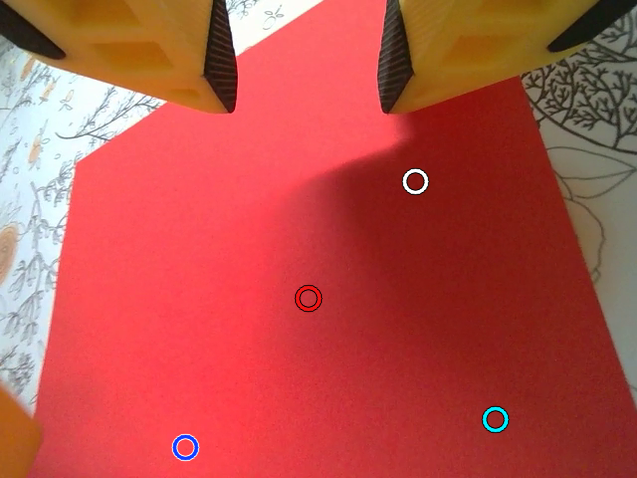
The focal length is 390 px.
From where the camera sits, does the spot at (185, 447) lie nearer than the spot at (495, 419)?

nope

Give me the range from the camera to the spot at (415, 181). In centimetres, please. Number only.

9.2

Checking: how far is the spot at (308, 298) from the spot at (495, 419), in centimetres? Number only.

4.9

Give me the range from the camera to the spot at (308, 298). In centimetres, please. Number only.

9.9

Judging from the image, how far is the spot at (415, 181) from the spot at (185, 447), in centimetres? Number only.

9.6

